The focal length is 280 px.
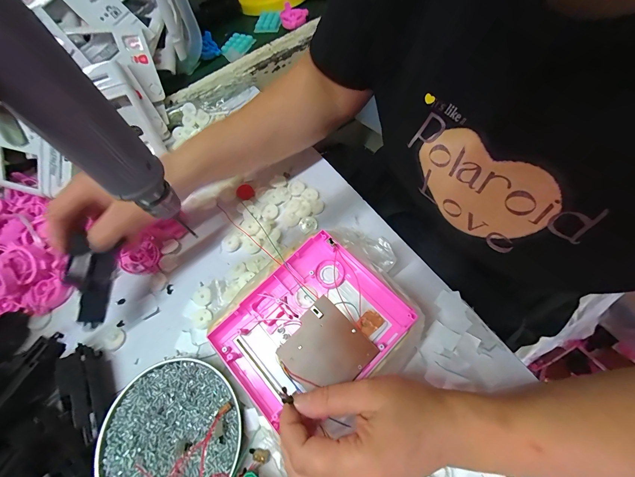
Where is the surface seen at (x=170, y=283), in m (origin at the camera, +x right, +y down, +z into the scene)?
(-0.185, 0.056, 0.356)

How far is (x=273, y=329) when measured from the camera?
29.0 cm

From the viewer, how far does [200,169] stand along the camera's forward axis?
11.45 inches

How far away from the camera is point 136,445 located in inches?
10.51

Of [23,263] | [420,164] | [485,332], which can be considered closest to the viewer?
[420,164]

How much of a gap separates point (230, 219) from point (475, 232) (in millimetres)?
293

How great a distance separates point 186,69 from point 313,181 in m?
0.345

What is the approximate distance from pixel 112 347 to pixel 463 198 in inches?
15.88

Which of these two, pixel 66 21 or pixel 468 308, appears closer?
pixel 468 308

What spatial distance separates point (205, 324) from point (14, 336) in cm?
22.6

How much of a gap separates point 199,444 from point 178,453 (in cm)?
2.0

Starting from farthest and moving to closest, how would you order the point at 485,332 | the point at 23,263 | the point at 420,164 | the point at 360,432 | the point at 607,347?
the point at 607,347
the point at 23,263
the point at 485,332
the point at 420,164
the point at 360,432

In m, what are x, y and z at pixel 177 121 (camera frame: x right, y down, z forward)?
(-0.234, -0.196, 0.472)

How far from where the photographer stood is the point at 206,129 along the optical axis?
0.306 meters

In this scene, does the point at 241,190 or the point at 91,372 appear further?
the point at 241,190

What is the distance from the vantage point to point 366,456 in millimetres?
173

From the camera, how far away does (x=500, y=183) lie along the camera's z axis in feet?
0.652

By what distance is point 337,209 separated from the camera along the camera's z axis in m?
0.379

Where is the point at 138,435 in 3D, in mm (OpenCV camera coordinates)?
(-171, 189, 270)

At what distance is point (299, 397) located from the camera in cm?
21.2

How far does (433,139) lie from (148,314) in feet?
1.192

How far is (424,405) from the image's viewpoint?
0.628 feet

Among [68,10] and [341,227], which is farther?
[68,10]
